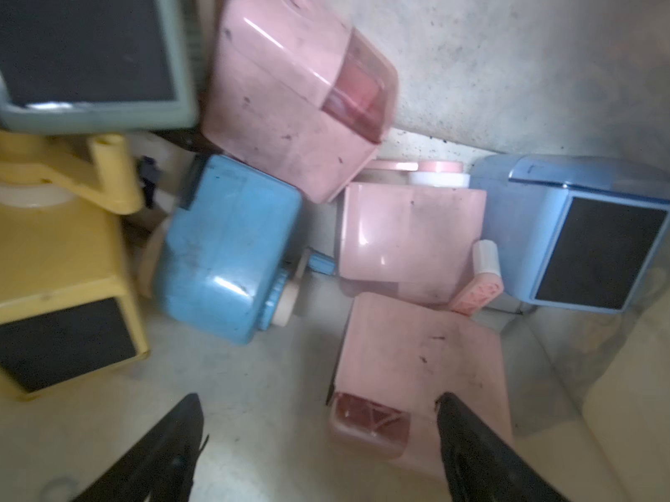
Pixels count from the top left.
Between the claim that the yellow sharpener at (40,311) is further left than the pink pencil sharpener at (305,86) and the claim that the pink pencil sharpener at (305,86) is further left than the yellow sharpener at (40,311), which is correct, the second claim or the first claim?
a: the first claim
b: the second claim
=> a
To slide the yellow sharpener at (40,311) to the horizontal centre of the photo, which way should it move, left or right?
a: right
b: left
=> a
